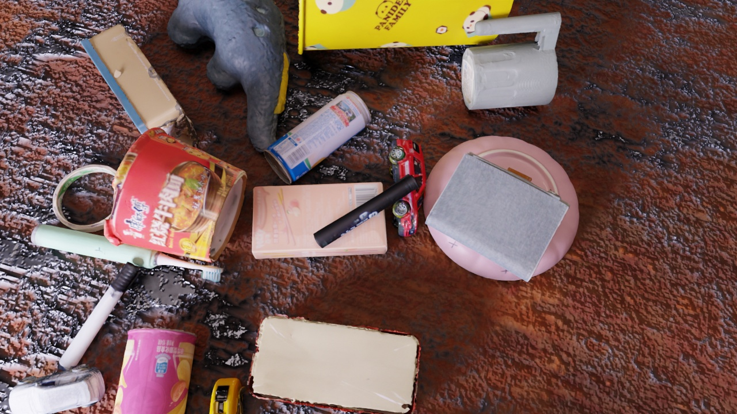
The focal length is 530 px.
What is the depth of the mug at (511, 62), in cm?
67.1
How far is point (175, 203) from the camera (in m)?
0.532
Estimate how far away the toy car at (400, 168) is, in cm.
63.7
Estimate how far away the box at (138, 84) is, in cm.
65.9
